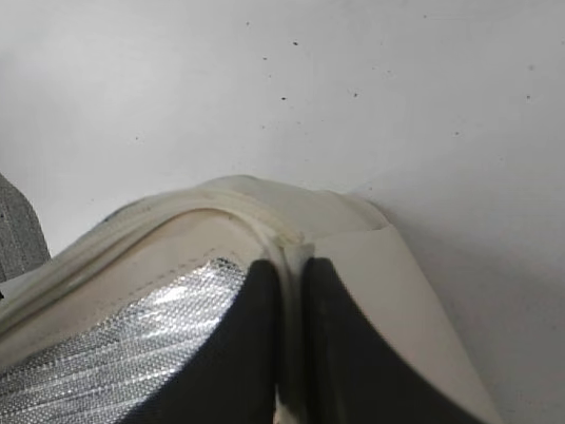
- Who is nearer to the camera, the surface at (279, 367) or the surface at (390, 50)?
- the surface at (279, 367)
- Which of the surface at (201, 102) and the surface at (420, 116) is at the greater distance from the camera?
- the surface at (201, 102)
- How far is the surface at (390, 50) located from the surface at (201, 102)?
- 10.8 cm
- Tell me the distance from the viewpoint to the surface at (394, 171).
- 23.3 cm
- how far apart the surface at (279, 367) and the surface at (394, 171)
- 14.9 cm
